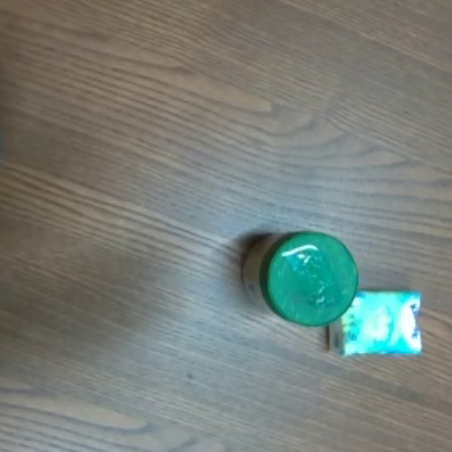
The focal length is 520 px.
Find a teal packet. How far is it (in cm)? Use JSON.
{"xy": [376, 328], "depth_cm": 41.6}
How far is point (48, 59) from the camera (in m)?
0.413
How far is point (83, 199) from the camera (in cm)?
41.4
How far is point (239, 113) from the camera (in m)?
0.436
